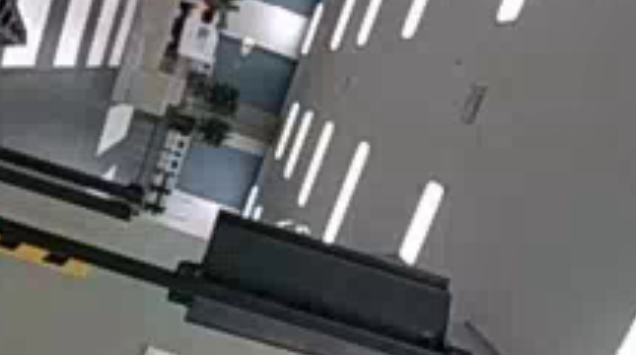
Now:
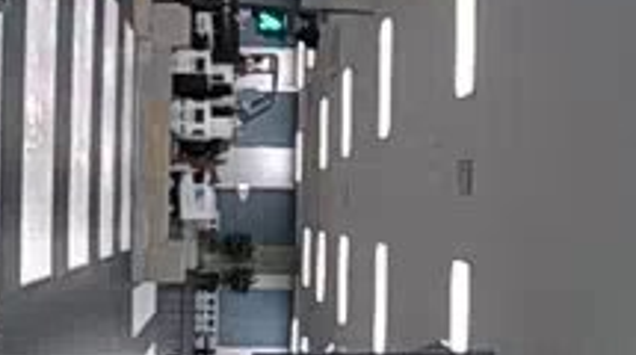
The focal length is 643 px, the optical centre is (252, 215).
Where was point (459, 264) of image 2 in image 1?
[435, 187]
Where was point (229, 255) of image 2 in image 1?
[211, 104]
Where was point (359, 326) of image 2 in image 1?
[315, 213]
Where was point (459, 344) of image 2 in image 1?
[408, 260]
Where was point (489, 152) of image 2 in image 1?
[507, 87]
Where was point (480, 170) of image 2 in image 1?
[491, 102]
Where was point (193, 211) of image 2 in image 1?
[191, 49]
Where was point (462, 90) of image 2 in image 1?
[505, 15]
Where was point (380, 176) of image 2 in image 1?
[389, 74]
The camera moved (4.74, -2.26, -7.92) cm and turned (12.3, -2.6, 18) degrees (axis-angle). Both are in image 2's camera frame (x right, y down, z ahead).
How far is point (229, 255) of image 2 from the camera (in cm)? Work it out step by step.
Match in image 1: (211, 104)
Lens distortion: small
With the camera's turn undone = (211, 104) rotated by (-12.3, 2.6, -18) degrees = (230, 254)
Disparity in x = 230 − 229 = 1 px, too small to triangulate
Estimated depth ≈ 955.5 cm
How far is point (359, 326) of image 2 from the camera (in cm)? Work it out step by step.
Match in image 1: (315, 213)
Lens distortion: small
With the camera's turn undone = (315, 213) rotated by (-12.3, 2.6, -18) degrees = (364, 326)
Disparity in x = 364 − 359 = 5 px, too small to triangulate
Estimated depth ≈ 682.1 cm
